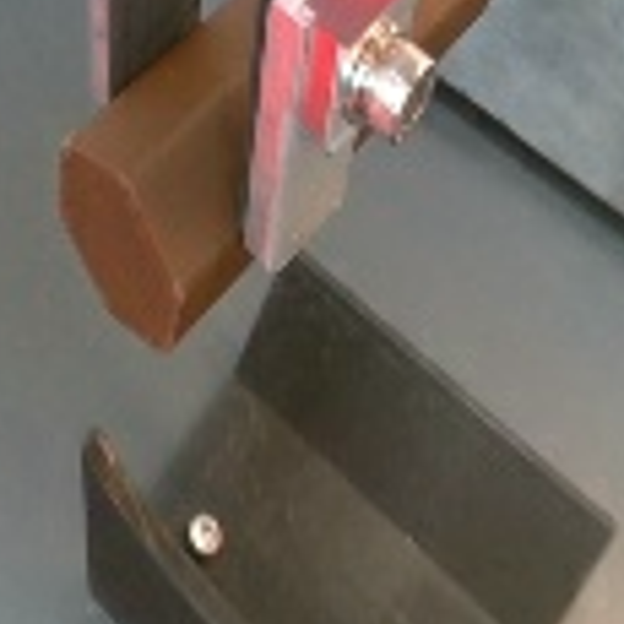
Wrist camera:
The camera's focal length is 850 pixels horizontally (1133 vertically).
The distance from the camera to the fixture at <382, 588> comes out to 27.9 centimetres.
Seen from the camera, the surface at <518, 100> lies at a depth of 37.6 centimetres.
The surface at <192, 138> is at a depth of 13.8 centimetres.
